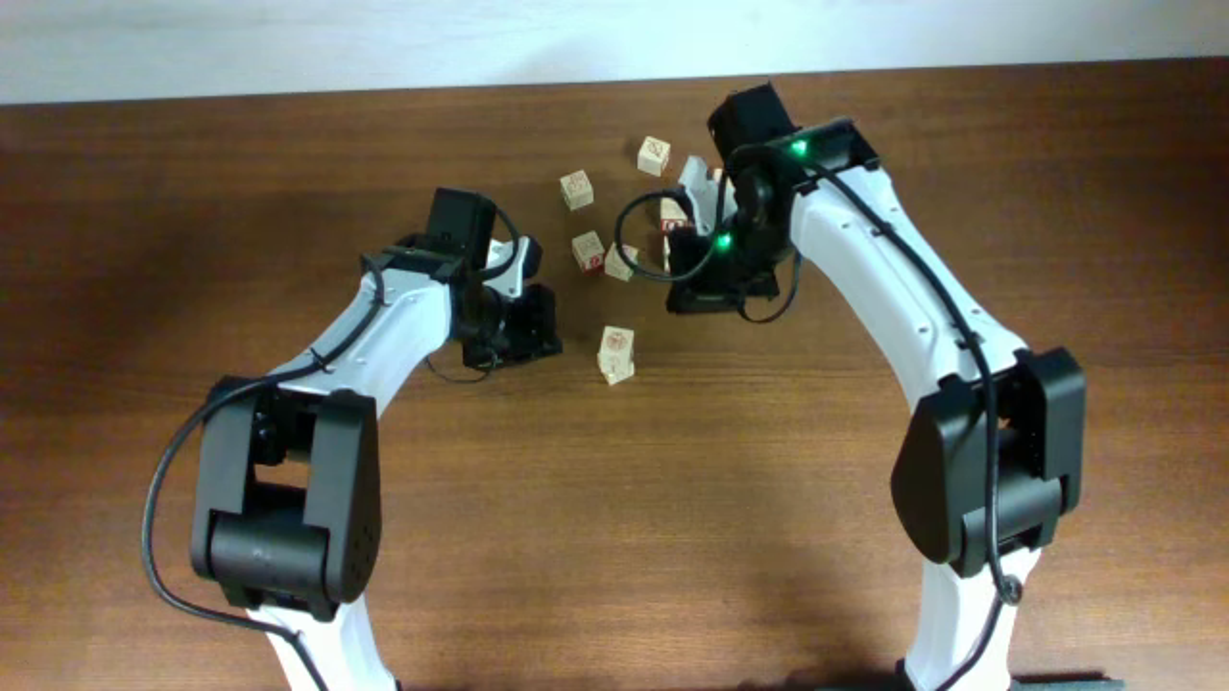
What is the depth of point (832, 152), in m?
0.608
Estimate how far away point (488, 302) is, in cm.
79.1
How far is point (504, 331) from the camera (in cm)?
81.2
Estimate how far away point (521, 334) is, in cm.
83.4
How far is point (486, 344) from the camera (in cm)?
81.3
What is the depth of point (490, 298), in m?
0.796
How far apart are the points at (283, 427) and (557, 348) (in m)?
0.422
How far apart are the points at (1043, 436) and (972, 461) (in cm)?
7.2
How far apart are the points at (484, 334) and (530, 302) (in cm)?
6.5
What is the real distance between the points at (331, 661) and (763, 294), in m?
0.454
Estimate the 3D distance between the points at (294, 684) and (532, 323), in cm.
37.2
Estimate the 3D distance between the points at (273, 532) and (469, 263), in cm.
29.0
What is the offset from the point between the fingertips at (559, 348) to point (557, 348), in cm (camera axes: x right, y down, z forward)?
-0.1, 0.0, -1.3
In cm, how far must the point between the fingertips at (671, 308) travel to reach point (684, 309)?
4.1
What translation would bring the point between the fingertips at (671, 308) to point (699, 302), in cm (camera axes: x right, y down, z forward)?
1.9, -0.1, -9.3
